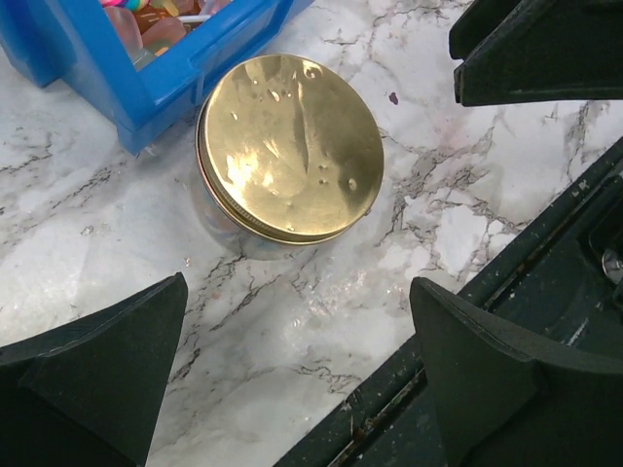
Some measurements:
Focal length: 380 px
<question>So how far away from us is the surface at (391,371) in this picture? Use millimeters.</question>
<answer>Somewhere near 235 mm.</answer>
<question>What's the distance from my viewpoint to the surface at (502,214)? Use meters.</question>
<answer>Roughly 0.296 m.</answer>
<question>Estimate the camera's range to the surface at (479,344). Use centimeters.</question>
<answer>Looks like 8.9 cm.</answer>
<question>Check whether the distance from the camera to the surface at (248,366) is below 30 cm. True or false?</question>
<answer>true</answer>
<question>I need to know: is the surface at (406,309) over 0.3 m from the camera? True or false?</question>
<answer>false</answer>
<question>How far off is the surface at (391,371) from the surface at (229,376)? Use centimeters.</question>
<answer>About 10.1 cm.</answer>
